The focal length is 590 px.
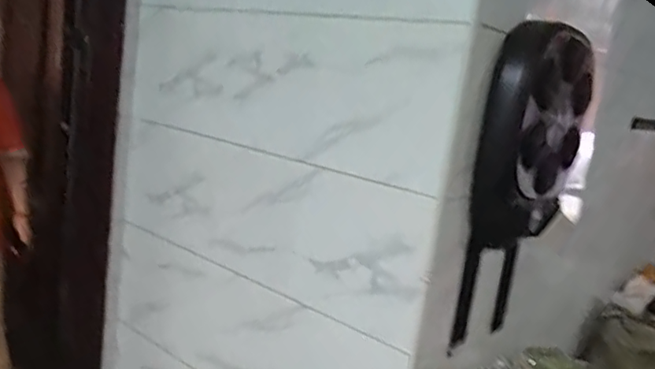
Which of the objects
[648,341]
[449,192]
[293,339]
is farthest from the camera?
[648,341]

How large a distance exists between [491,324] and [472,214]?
1.277 feet

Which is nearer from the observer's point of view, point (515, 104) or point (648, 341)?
point (515, 104)

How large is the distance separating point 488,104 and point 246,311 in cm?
93.5

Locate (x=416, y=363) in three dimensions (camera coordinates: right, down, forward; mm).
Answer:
(215, 436, 1438)

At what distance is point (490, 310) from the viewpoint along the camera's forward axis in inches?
66.14

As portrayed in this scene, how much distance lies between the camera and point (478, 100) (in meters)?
1.369

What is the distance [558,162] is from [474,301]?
433 mm

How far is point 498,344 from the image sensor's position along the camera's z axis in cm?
176.2

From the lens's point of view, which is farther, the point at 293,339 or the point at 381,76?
the point at 293,339

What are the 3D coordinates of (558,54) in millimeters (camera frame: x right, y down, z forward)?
(550, -310, 1414)

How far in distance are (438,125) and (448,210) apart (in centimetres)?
24.4

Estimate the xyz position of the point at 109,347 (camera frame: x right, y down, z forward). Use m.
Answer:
(-0.821, 0.611, 2.203)

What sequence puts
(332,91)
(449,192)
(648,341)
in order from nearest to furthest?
(449,192), (332,91), (648,341)

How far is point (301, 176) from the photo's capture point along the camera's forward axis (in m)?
1.640

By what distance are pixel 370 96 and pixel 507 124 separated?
0.346 metres

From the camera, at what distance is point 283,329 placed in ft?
5.669

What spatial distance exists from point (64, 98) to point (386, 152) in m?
1.286

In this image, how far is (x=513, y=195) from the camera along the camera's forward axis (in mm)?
1517

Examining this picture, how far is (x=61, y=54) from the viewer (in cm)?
185.9

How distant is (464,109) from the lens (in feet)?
4.386

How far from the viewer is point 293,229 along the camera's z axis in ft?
5.582

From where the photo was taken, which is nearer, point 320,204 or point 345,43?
point 345,43
